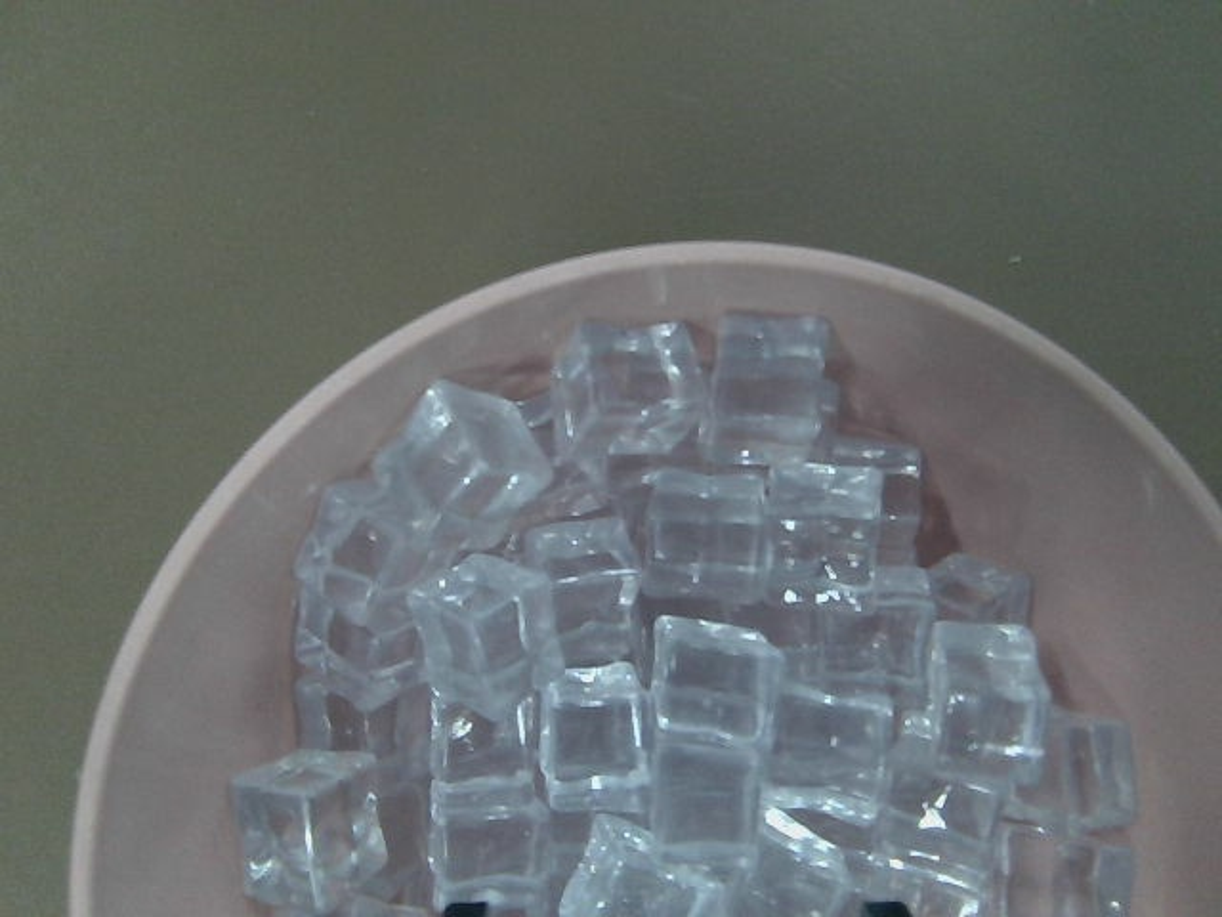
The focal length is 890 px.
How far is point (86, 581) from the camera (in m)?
0.23
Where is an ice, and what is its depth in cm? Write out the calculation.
Location: (592, 736)
Endpoints: (594, 669), (594, 809)
Apparent span = 809 - 669 = 140 px
Physical span ≈ 2.7 cm
Depth = focal length × physical span / apparent span = 890 × 2.7 / 140 = 17.2 cm
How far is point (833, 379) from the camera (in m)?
0.18
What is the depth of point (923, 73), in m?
0.25
